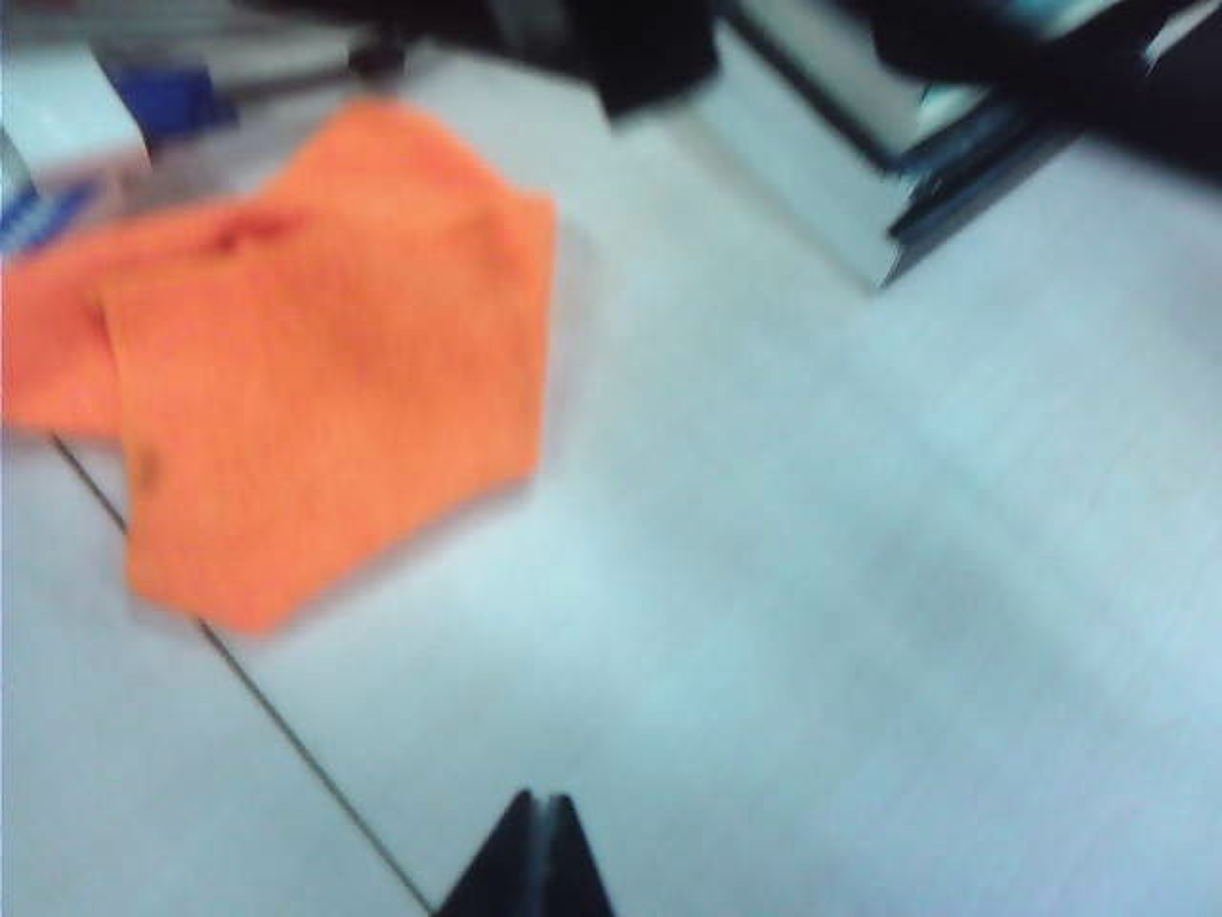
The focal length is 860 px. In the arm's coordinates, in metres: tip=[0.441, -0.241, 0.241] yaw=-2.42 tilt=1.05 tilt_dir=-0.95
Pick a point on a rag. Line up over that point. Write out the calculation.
Rag: at (327, 423)
Going straight down, the gripper lands at: (461, 915)
Offset right in the image ≈ -0.065 m
Offset up in the image ≈ 0.144 m
Image right, in the arm's axes = (cos(yaw), sin(yaw)) = (cos(-2.42), sin(-2.42)) = (-0.751, -0.661)
Image up, in the arm's axes = (-sin(yaw), cos(yaw)) = (0.661, -0.751)
Move = offset right × image right + offset up × image up = -0.065 × (-0.751, -0.661) + 0.144 × (0.661, -0.751) = (0.144, -0.065) m
Goal = tip + move = (0.441, -0.241) + (0.144, -0.065) = (0.585, -0.306) m
Length of the move = √(0.144² + (-0.065)²) = 0.158 m
Lined up already (within 0.02 m)? 0.158 ≥ 0.02, so no
